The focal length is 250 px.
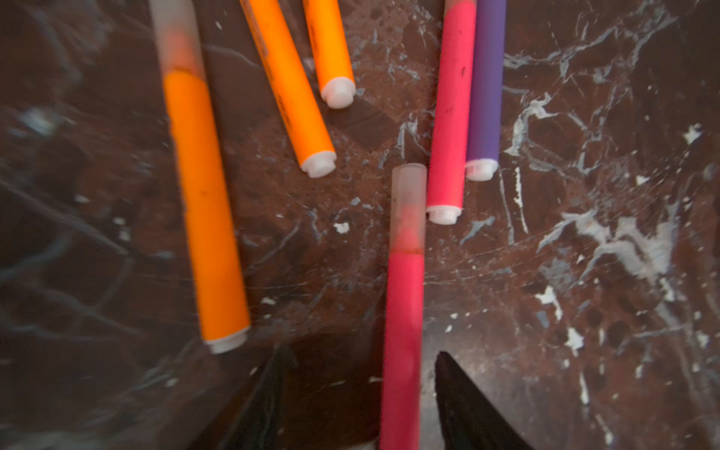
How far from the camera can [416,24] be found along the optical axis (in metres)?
0.129

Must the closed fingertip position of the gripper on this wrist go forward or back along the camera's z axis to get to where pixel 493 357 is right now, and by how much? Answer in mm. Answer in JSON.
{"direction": "forward", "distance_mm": 25}

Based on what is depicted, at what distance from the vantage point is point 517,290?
12.4cm

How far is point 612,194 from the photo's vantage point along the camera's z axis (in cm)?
13.9

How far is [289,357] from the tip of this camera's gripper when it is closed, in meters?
0.030

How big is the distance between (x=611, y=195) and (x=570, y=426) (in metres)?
0.113

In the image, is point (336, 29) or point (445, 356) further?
point (336, 29)

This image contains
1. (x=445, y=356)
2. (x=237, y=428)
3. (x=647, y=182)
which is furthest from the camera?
(x=647, y=182)

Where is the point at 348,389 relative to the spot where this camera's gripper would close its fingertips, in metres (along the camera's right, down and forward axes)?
(-0.004, 0.015, 0.013)

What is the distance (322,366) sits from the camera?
4.18 inches

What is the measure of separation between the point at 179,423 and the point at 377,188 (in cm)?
11.8

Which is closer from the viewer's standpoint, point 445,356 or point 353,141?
point 445,356

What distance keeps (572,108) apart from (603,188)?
0.044 meters

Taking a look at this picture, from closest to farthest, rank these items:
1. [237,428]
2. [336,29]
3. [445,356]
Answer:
1. [237,428]
2. [445,356]
3. [336,29]

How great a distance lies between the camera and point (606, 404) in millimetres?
126

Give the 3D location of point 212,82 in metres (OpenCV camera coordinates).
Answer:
(-0.064, -0.058, 0.111)

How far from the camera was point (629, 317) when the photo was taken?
0.436ft

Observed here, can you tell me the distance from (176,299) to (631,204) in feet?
0.757

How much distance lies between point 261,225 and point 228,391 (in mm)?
63

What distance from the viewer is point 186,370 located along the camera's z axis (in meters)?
0.098

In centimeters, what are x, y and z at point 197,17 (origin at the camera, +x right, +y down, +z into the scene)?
(-7.2, -8.6, 11.2)

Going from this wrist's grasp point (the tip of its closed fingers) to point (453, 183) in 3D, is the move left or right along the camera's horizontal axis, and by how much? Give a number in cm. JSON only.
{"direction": "right", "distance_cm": 4.1}

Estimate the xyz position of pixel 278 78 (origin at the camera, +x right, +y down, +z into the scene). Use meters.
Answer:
(-0.033, -0.056, 0.103)

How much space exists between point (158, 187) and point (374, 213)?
9.0 cm

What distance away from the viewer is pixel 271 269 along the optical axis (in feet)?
0.351

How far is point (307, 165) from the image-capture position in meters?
0.103

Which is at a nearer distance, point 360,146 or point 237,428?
point 237,428
